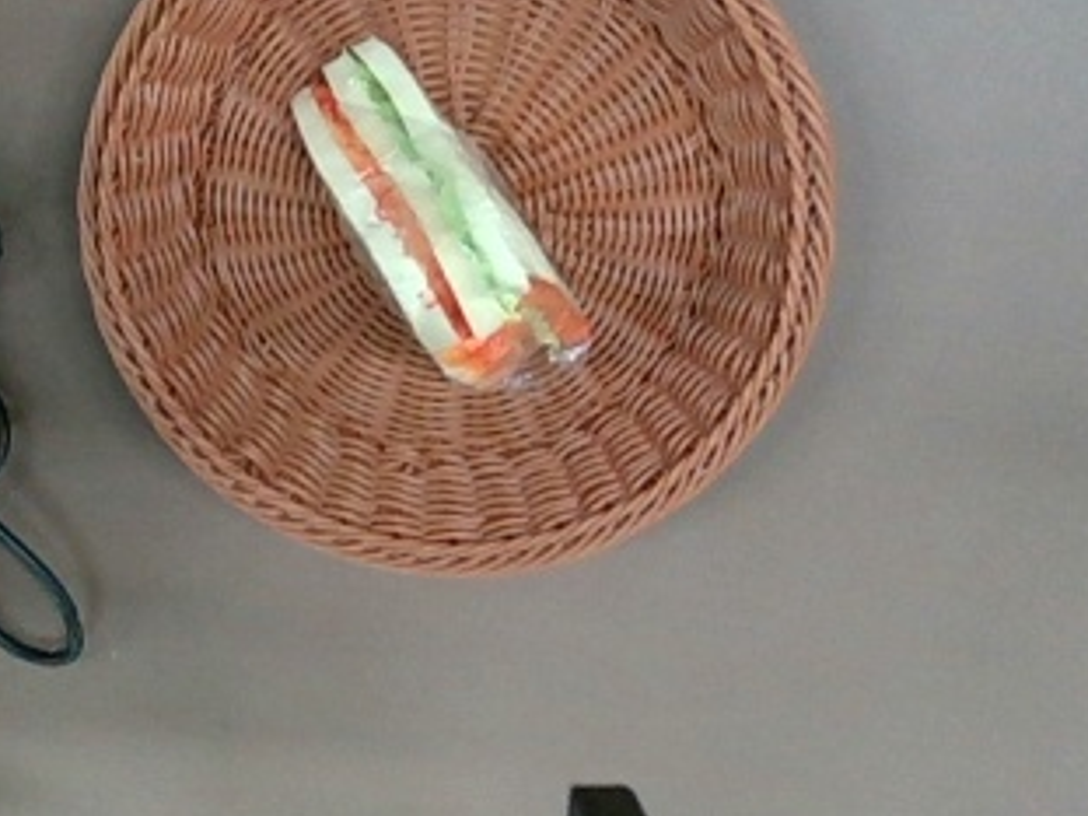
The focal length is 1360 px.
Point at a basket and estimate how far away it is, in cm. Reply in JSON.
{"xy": [257, 369], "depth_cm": 59.2}
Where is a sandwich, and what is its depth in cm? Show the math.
Position in the image: (442, 215)
Endpoints: (370, 264), (493, 182)
Size in pixels = √((493 − 370)² + (264 − 182)²) = 148 px
Physical size ≈ 5.3 cm
Depth = focal length × physical size / size in pixels = 1360 × 5.3 / 148 = 48.7 cm
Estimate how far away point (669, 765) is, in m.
0.643
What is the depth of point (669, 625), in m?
0.623
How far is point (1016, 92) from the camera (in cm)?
54.6
